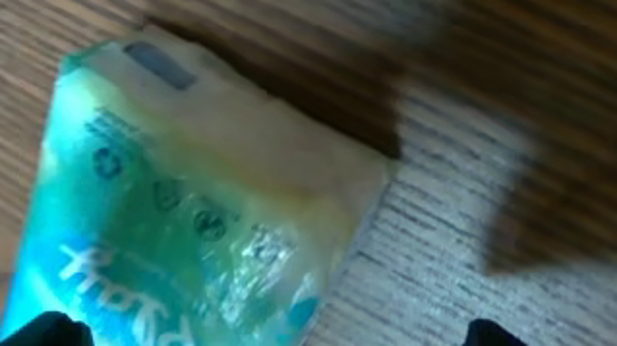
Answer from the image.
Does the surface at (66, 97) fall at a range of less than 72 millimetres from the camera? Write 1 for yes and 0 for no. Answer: 0
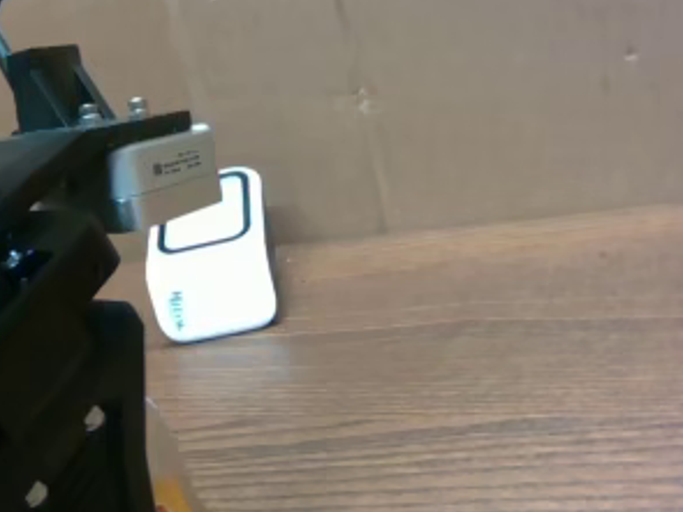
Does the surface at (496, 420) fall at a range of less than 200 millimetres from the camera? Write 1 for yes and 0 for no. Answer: 0
